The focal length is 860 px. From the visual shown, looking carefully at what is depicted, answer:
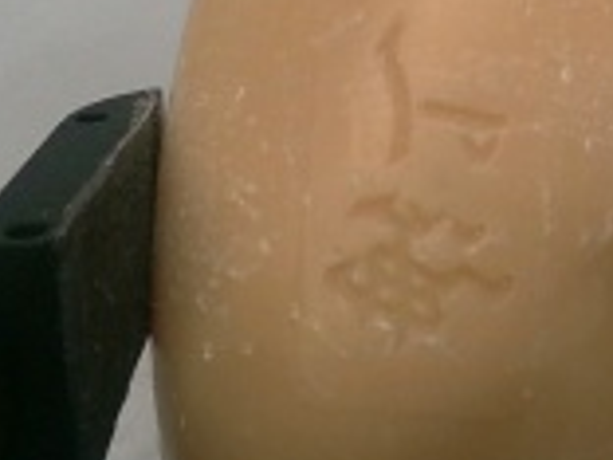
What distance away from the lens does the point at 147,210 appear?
0.311 feet

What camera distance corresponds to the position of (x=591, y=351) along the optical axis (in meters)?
0.079

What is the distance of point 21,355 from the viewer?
0.075 m

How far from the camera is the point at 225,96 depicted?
85 millimetres

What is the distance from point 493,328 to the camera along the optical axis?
76 mm

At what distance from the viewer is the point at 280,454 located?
0.264ft

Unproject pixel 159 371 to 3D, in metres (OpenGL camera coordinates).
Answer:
(-0.015, -0.015, -0.091)

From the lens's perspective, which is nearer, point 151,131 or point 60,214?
point 60,214

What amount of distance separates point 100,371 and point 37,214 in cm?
1.7

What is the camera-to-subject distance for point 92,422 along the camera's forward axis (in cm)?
8.1

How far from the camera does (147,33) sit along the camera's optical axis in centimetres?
17.8

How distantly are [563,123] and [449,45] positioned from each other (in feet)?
0.043

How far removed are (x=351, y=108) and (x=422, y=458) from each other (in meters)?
0.032

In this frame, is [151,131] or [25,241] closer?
[25,241]

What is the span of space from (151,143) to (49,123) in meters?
0.088

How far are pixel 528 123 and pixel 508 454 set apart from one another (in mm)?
30

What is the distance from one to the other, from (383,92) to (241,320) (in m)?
0.025

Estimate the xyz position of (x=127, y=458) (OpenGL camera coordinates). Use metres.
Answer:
(-0.033, -0.042, -0.165)

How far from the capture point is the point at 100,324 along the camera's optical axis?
8.2 cm

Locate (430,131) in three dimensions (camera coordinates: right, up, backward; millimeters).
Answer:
(11, 9, -77)
